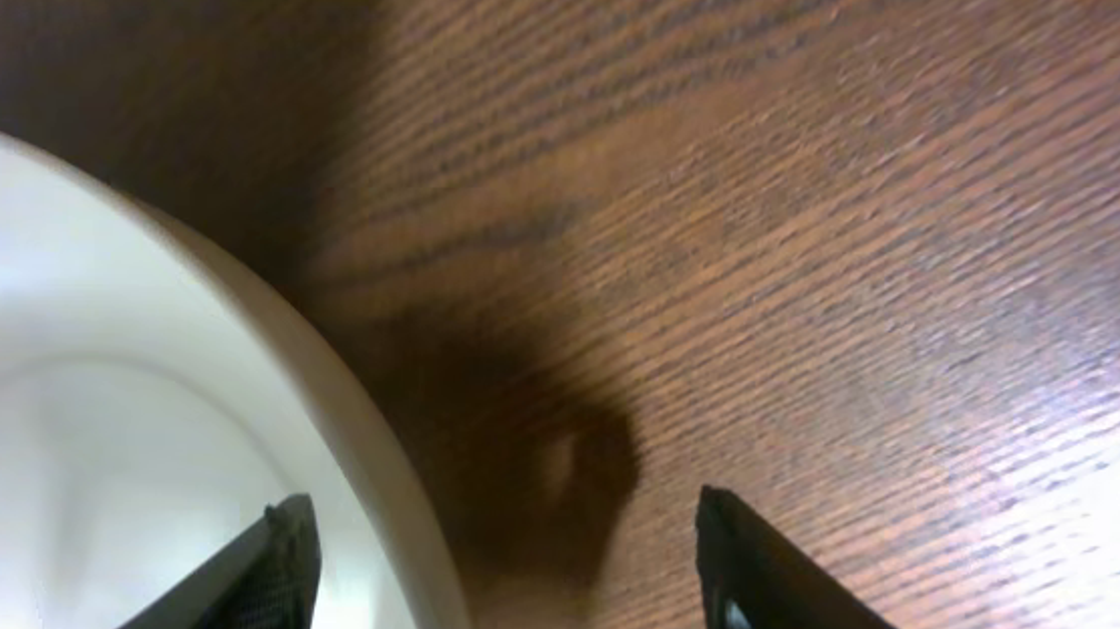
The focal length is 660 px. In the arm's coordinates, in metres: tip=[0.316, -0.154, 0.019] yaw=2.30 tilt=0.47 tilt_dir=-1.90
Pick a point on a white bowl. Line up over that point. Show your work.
White bowl: pixel (105, 400)
Spot straight below the gripper: (527, 473)
Offset right in the image: about -0.093 m
Offset up in the image: about 0.010 m
Image right, in the arm's axes = (cos(yaw), sin(yaw)) = (cos(2.30), sin(2.30)) = (-0.666, 0.746)
Image up, in the arm's axes = (-sin(yaw), cos(yaw)) = (-0.746, -0.666)
Move = offset right * image right + offset up * image up = -0.093 * (-0.666, 0.746) + 0.010 * (-0.746, -0.666) = (0.054, -0.076) m
Goal = tip + move = (0.316, -0.154) + (0.054, -0.076) = (0.370, -0.230) m
Distance to move = sqrt(0.054^2 + (-0.076)^2) = 0.093 m
Lined up before the move (within 0.02 m)? 0.093 >= 0.02, so no
